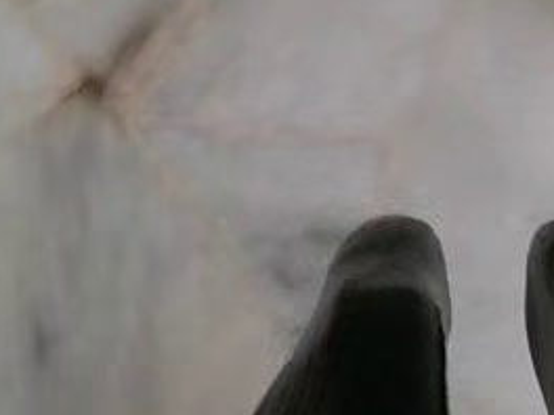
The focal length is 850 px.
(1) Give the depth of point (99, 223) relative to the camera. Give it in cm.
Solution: Roughly 72.1cm.
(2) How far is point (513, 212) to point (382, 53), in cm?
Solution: ~17.1cm
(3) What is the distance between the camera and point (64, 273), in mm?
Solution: Looks like 720mm.
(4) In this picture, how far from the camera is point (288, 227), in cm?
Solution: 68.5cm or so.
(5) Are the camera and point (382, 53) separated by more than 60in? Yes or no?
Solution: No
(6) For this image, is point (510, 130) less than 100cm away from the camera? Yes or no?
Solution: Yes
